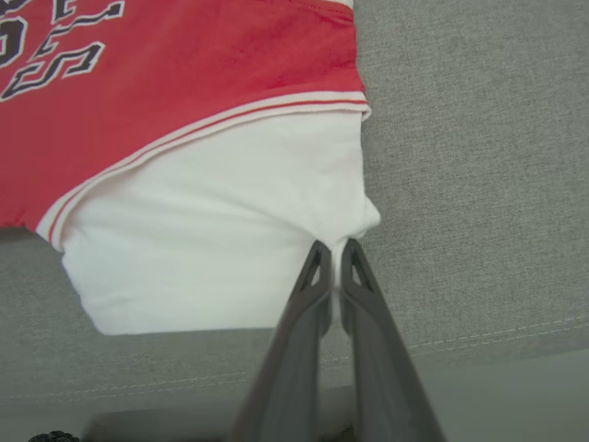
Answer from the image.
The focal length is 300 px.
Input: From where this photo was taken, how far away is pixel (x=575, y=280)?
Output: 13.4 centimeters
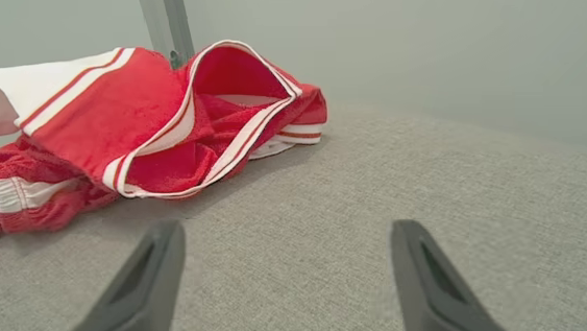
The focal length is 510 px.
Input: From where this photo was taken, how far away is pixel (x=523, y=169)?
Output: 35.3 centimeters
